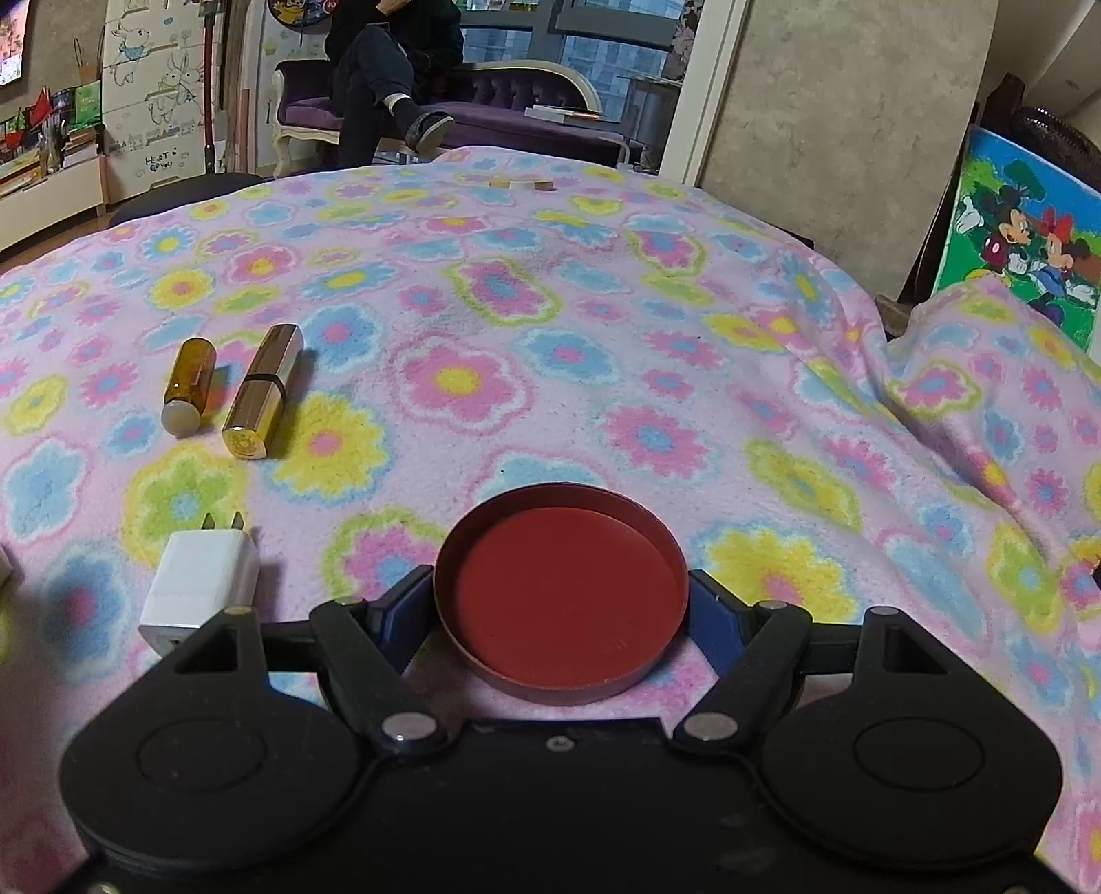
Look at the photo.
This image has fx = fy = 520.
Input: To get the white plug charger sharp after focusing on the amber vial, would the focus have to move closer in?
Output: Yes
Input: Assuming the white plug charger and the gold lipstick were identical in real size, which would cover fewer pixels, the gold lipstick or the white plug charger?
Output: The gold lipstick
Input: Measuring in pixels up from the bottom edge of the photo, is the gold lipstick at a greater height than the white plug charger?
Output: Yes
